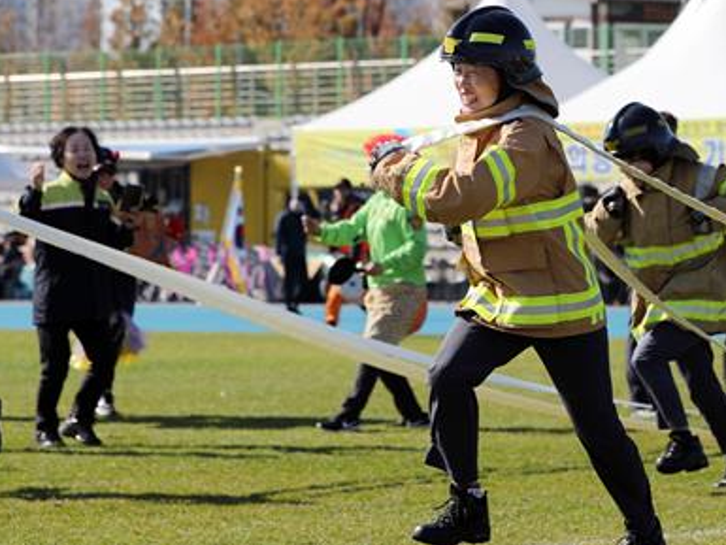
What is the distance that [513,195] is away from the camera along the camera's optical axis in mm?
7038

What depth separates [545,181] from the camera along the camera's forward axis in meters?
7.19

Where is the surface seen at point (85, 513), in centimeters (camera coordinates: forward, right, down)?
(962, -123, 107)

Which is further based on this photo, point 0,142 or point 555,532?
point 0,142

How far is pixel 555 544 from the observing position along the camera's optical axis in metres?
8.52

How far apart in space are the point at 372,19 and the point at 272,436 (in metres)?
55.7

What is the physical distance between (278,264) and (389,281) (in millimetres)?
22790

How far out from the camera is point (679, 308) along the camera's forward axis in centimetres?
1029

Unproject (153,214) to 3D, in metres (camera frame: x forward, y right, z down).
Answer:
(15.46, -1.49, -0.42)

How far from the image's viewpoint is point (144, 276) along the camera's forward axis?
7.46m

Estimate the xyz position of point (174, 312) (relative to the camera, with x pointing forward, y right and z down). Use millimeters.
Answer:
(33415, -2905, 610)

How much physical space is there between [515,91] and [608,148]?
9.56 ft

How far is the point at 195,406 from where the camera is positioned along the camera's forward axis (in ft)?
52.3

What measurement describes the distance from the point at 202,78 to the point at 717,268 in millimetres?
40116

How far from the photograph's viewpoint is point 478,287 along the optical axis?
24.4 ft

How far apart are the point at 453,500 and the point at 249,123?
1602 inches

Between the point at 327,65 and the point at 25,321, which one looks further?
the point at 327,65

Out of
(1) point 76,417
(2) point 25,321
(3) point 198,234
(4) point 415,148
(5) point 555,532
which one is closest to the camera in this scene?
(4) point 415,148

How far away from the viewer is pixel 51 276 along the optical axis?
1253 centimetres

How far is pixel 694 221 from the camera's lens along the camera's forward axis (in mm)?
10206

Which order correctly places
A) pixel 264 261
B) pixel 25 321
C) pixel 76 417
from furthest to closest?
1. pixel 264 261
2. pixel 25 321
3. pixel 76 417

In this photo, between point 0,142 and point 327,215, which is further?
point 0,142

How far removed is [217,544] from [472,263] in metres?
1.86
